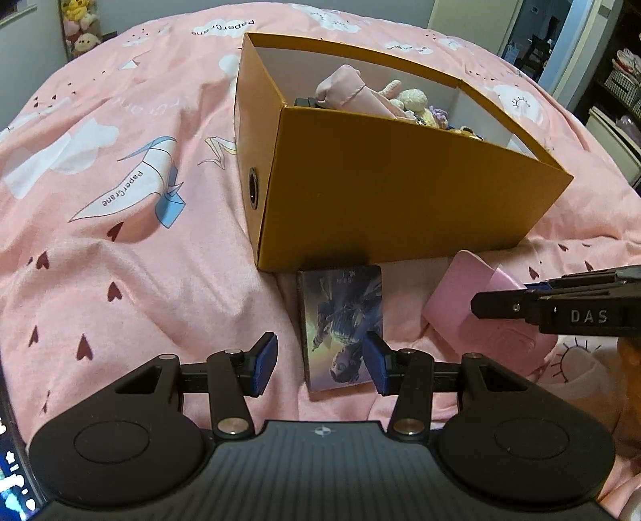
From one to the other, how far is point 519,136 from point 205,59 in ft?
1.57

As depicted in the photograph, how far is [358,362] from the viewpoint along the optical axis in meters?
0.20

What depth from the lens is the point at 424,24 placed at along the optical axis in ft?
5.18

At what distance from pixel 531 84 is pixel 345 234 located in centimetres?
110.7

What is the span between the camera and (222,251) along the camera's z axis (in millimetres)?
200

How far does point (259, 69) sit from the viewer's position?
0.15 metres

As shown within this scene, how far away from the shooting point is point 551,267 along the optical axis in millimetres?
251

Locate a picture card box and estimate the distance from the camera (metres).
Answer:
(343, 325), 0.201 metres

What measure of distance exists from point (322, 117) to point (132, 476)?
0.14m

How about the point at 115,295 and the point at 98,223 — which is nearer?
the point at 115,295

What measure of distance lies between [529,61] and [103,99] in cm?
521.2

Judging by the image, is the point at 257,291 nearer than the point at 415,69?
Yes

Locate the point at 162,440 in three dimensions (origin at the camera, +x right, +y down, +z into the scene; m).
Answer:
(-0.034, 0.036, 0.049)

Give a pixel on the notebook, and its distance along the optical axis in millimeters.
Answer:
(457, 304), 203 millimeters

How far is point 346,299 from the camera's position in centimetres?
20.2

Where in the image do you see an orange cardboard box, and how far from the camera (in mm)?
[400, 192], 169 mm

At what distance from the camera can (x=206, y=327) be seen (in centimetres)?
16.6

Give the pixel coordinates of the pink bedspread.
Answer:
[119,240]

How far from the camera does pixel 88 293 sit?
13.2 cm

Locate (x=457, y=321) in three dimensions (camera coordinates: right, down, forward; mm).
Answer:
(100, 40, 203)

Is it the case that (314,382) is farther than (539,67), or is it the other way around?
(539,67)
